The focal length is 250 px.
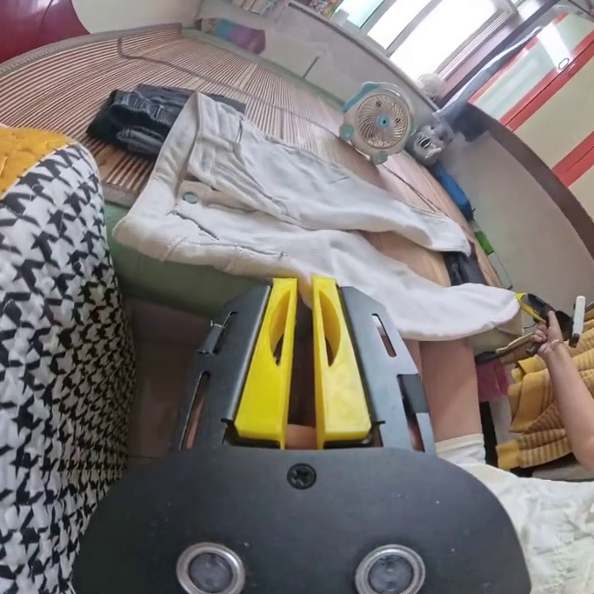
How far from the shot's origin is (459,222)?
1.447m

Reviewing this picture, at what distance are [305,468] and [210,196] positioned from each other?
37.9 cm

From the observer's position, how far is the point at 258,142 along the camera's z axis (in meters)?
0.507

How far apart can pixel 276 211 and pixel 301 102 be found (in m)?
1.013

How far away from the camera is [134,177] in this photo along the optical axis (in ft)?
1.063

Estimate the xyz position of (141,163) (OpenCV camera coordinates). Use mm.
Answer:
(-278, -234, 344)

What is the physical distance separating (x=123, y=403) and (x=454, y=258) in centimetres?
119.8

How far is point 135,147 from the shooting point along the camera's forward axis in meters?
0.325

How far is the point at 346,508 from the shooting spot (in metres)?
0.042

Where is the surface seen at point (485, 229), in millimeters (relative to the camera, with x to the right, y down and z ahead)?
(1616, -574, 1675)

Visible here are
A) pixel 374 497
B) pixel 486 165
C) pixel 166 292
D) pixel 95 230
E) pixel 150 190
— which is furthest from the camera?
pixel 486 165

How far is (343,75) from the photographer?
4.761 ft

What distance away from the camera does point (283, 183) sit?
47.9 centimetres

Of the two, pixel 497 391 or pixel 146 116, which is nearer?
pixel 146 116

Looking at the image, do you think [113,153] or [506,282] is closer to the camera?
[113,153]

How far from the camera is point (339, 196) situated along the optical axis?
0.588m

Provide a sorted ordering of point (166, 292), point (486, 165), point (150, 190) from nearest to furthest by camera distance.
point (150, 190) → point (166, 292) → point (486, 165)

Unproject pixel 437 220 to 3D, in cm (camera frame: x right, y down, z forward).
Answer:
(63.8, -34.7, 97.5)

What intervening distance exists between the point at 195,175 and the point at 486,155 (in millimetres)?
2539

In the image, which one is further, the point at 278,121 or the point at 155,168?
the point at 278,121

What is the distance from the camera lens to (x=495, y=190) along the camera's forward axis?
1.575 m

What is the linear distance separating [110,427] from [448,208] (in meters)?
2.017

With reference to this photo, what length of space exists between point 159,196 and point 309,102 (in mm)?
1239
